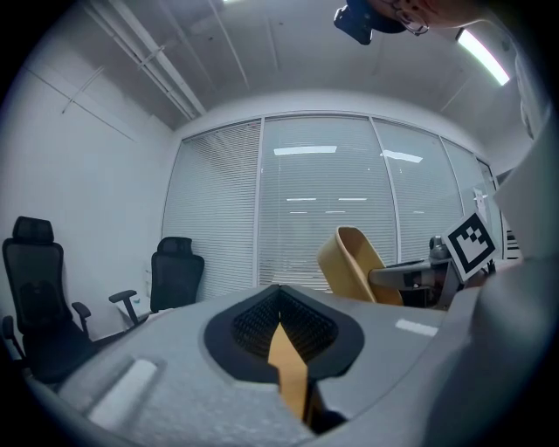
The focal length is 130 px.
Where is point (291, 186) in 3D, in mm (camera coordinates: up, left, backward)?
(281, -92, -1030)

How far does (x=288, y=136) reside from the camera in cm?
111.1

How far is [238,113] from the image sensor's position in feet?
4.12

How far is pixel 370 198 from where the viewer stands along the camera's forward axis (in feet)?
3.02

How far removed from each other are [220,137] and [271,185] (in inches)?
34.55

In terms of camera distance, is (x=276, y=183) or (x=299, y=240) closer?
(x=299, y=240)

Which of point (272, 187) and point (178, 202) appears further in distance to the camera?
point (178, 202)

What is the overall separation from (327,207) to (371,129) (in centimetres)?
98.8

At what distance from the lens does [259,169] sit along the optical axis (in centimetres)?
108.4

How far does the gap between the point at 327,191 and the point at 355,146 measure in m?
0.55

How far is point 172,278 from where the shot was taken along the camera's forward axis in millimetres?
889

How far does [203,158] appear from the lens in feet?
4.01

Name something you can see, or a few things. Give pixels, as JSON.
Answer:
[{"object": "container", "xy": [351, 262]}]

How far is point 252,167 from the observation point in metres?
1.11

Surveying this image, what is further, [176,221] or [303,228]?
[176,221]

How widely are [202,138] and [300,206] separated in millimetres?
1421

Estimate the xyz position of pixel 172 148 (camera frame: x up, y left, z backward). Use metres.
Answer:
(0.971, 1.429, -1.338)

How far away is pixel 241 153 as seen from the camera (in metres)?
1.16
